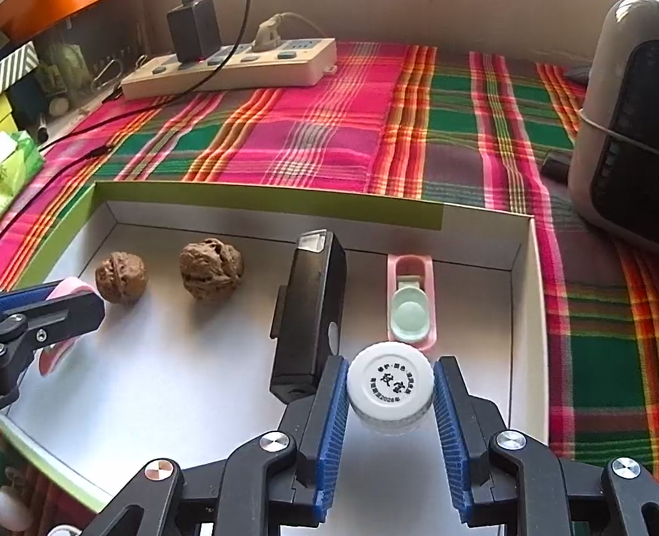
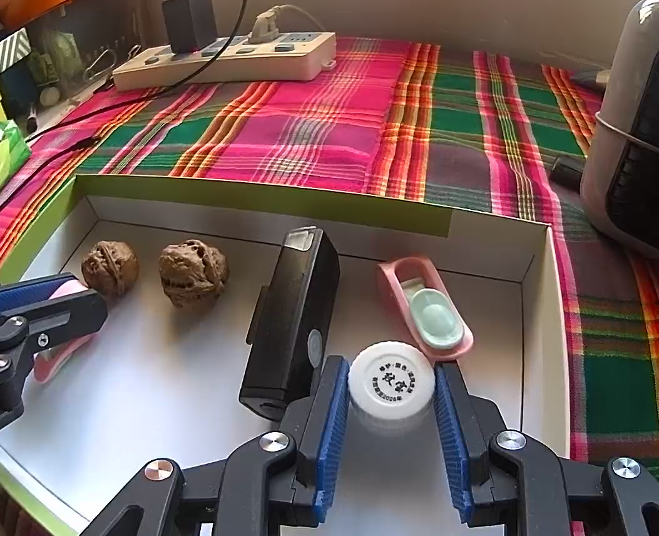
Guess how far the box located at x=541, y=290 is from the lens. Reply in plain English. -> Depth: 12.2 cm.
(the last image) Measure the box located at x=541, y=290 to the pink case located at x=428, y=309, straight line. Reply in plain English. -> It's about 4.3 cm.
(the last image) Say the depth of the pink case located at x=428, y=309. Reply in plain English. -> Looks like 12.2 cm.
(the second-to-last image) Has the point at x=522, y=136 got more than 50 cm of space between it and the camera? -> No.
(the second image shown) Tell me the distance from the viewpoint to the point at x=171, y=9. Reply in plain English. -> Roughly 30.6 cm from the viewpoint.
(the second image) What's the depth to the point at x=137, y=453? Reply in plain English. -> Around 12.0 cm.
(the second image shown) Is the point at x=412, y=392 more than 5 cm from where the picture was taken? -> Yes.
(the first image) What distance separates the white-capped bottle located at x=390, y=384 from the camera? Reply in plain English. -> That's 11.1 cm.
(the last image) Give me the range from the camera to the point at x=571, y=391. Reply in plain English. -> The camera is 11.9 cm from the point at x=571, y=391.
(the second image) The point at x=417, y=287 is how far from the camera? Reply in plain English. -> 13.0 cm from the camera.
